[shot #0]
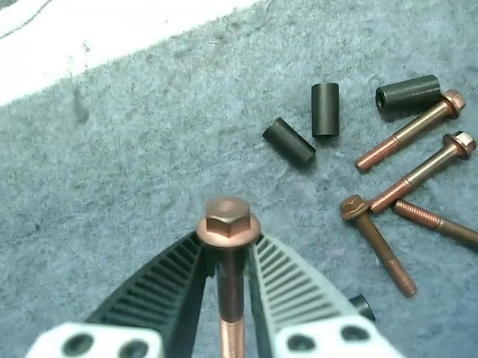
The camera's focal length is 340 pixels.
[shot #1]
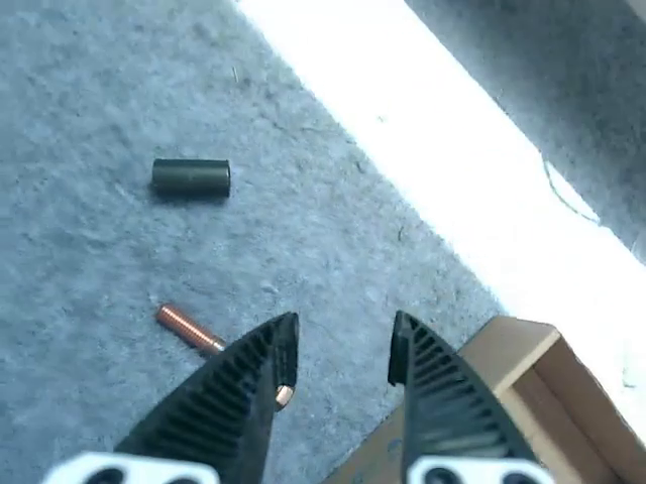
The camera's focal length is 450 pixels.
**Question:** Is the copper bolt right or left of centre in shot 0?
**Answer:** right

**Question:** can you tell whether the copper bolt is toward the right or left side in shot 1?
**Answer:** left

